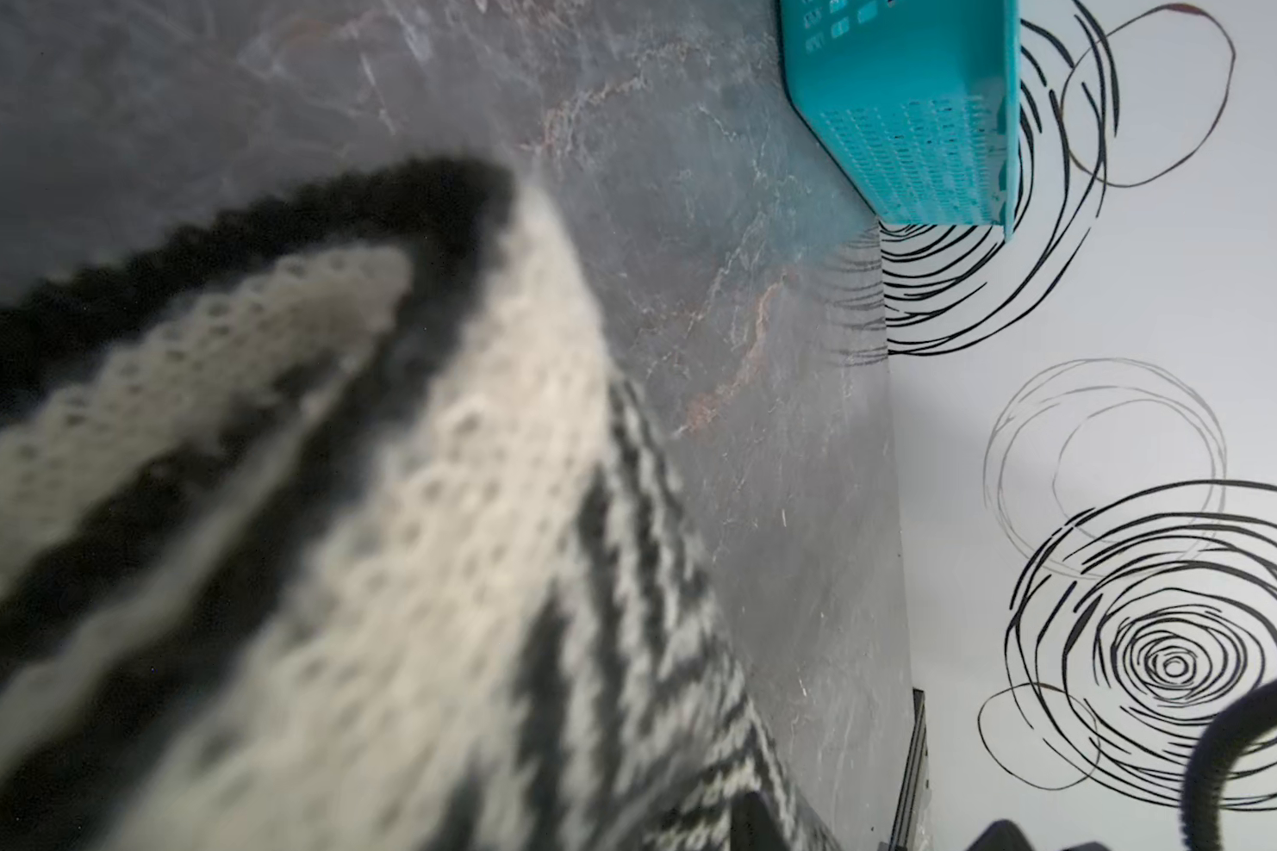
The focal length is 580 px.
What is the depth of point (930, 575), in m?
0.638
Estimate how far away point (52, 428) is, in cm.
6.5
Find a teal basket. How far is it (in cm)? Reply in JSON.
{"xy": [898, 40], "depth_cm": 25.5}
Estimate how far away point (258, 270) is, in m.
0.084
